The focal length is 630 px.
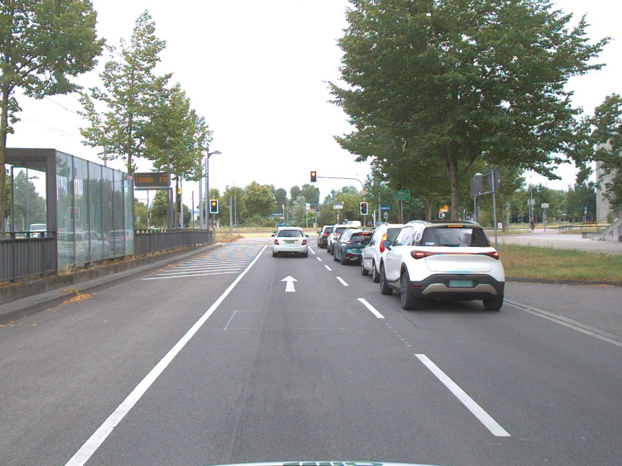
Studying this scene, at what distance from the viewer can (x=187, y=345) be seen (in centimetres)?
789

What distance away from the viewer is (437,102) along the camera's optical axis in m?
21.9

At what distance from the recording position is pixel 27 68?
513 inches

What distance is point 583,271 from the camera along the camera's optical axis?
56.3 ft

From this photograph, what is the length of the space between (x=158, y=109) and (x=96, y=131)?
94.2 inches

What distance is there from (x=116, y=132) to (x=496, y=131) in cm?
1391

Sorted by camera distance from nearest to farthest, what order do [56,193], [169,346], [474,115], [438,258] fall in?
1. [169,346]
2. [438,258]
3. [56,193]
4. [474,115]

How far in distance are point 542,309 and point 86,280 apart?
10.5 metres

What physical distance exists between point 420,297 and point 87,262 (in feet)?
29.7

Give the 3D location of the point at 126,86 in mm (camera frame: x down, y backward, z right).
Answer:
(-4790, -21375, -6334)

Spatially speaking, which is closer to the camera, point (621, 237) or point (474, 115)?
point (474, 115)

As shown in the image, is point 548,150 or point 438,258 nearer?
point 438,258

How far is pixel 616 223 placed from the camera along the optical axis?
128 feet

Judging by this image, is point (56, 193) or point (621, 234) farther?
point (621, 234)

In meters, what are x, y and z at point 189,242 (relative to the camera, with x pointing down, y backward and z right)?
(0.50, -33.28, -6.45)

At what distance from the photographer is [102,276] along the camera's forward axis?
1680cm

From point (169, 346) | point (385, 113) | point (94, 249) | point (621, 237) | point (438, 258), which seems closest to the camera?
point (169, 346)

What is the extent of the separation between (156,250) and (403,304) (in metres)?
14.4

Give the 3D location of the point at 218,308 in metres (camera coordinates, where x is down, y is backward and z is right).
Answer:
(1.34, -11.58, -1.71)

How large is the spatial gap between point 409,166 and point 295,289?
640 inches

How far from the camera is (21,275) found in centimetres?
1206

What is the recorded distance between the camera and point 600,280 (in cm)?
1649

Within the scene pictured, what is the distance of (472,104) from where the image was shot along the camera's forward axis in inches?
826
